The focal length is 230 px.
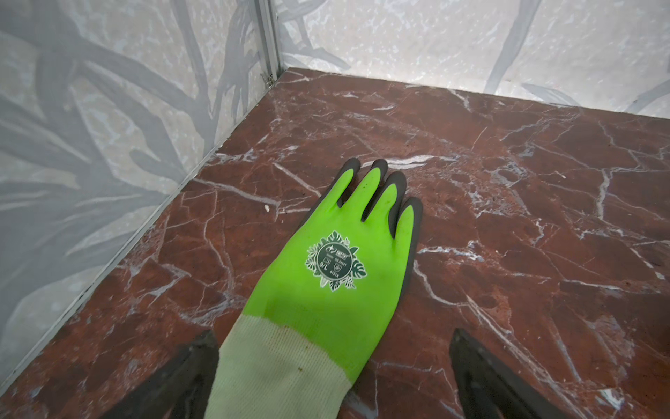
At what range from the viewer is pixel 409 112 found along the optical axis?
337mm

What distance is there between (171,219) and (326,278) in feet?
0.54

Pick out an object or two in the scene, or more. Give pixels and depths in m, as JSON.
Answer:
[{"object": "green glove", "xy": [326, 261], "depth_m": 0.183}]

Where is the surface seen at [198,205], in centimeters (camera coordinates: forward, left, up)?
(23.9, 13.8, 0.3)

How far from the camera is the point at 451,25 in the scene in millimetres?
354

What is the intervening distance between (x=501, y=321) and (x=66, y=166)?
0.38 metres

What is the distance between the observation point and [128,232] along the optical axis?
0.882ft

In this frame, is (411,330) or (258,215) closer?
(411,330)

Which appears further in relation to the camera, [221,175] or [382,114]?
[382,114]

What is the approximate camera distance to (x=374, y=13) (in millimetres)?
369

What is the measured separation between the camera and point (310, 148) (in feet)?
0.95

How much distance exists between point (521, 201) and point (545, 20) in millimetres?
268

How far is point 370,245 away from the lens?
19.1cm

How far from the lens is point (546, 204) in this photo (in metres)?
0.24

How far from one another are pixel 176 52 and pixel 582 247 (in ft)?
1.54

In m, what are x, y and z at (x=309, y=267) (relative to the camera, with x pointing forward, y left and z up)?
(0.180, 0.019, -0.042)

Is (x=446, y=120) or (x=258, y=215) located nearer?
(x=258, y=215)

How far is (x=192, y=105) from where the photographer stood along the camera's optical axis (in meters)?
0.32
